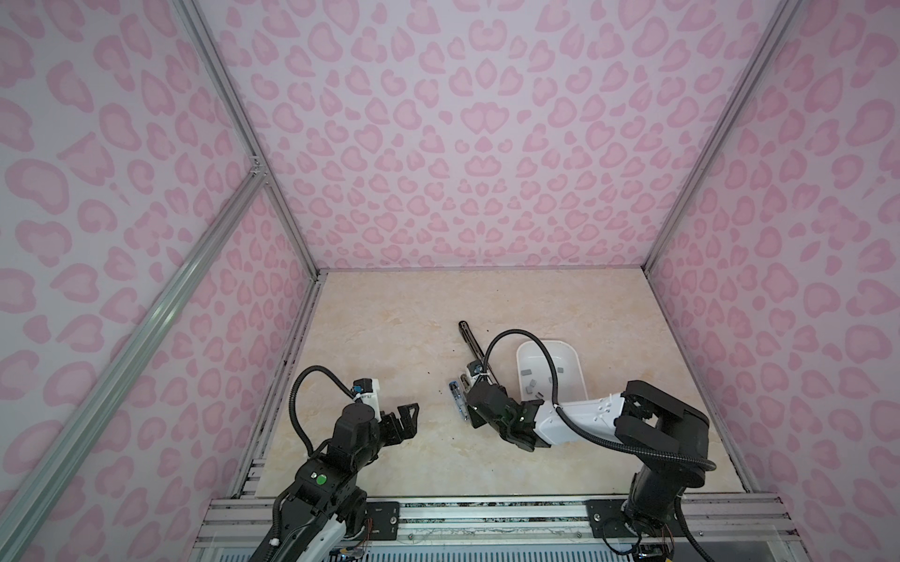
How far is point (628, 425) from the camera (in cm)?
46.9
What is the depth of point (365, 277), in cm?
122.2
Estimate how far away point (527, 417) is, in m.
0.656
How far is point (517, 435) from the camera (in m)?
0.655
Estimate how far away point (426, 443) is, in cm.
85.9
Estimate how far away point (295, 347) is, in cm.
106.2
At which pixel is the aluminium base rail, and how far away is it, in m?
(724, 524), 0.744 m
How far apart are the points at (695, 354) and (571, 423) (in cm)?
72.6
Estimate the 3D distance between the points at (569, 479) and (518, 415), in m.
0.274
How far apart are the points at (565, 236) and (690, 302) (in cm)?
42.8
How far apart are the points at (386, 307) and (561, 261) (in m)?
0.635
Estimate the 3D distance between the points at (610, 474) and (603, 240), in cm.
71.9
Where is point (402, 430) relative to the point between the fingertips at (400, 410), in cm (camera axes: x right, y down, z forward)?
2.2, 1.4, -9.0
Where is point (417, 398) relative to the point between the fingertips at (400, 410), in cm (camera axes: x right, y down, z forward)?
2.6, 0.7, 12.1
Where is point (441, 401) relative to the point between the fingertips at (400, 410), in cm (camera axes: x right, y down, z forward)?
9.0, 1.3, 11.4
